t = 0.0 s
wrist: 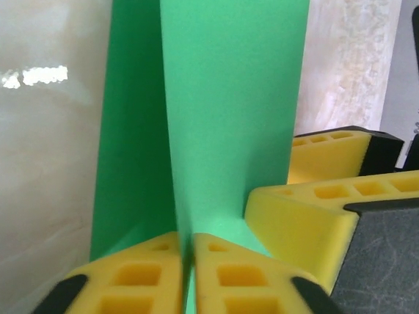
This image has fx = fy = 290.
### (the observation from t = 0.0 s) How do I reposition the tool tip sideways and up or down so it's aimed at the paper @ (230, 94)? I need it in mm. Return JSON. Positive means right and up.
{"right_mm": 13, "up_mm": 43}

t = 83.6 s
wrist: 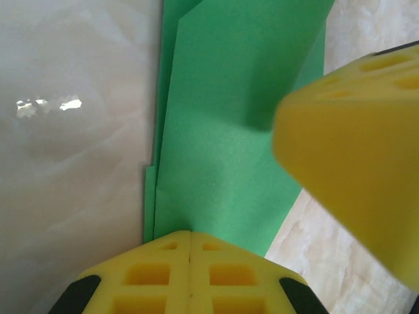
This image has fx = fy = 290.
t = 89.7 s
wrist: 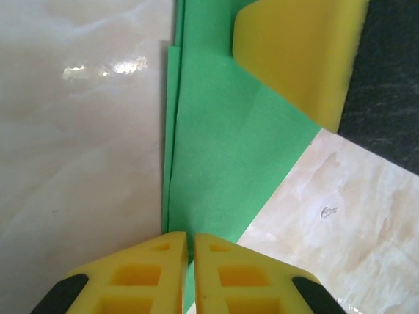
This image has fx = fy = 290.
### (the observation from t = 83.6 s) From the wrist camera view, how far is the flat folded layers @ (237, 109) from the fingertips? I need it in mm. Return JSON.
{"value_mm": 47}

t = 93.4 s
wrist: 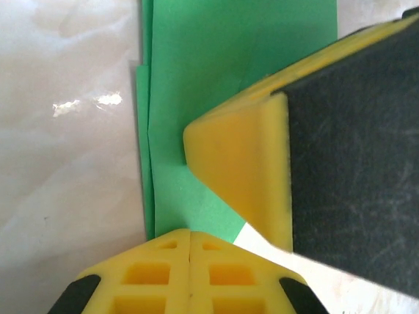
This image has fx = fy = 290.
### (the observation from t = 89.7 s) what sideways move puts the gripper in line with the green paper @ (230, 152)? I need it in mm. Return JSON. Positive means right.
{"right_mm": 13}

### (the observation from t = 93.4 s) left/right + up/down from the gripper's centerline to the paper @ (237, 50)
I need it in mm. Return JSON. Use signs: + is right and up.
{"right_mm": 16, "up_mm": 56}

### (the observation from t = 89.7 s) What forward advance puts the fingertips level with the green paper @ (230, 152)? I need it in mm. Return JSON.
{"value_mm": 15}

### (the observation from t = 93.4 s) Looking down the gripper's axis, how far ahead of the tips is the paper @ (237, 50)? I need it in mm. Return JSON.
{"value_mm": 34}

